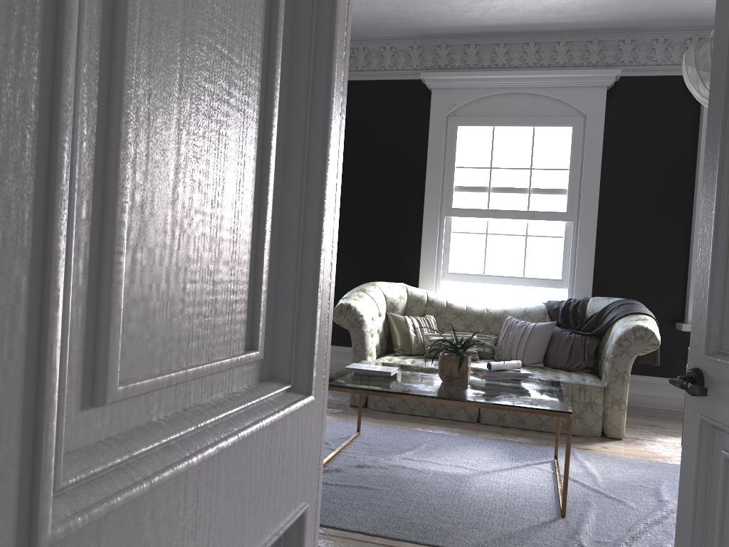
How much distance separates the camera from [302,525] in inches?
36.2

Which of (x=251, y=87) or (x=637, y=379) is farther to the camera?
(x=637, y=379)

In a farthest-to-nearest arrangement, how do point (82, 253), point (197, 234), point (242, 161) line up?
point (242, 161), point (197, 234), point (82, 253)

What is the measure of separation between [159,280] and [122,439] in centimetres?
15

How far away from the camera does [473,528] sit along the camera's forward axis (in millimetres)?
3108

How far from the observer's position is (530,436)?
5069 mm

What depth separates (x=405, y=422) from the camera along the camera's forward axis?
5251mm

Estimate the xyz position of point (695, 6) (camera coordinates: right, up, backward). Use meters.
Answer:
(3.11, 2.62, -5.92)

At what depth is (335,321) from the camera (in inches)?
227

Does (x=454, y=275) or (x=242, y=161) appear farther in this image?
(x=454, y=275)

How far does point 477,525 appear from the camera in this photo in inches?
124

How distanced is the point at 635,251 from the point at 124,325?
6831 mm

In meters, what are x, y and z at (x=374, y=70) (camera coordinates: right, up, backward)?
(0.11, 2.51, -7.33)

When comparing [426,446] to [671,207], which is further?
[671,207]

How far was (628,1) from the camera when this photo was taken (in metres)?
5.91

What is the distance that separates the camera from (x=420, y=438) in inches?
187

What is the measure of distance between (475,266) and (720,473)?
5.46m

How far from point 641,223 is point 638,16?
2053 mm

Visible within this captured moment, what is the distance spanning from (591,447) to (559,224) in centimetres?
277

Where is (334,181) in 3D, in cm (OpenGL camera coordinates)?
(-5, 16, -96)

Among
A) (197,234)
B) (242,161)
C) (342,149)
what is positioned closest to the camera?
(197,234)

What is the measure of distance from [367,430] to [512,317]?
2.21m

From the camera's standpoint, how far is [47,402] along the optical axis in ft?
1.32
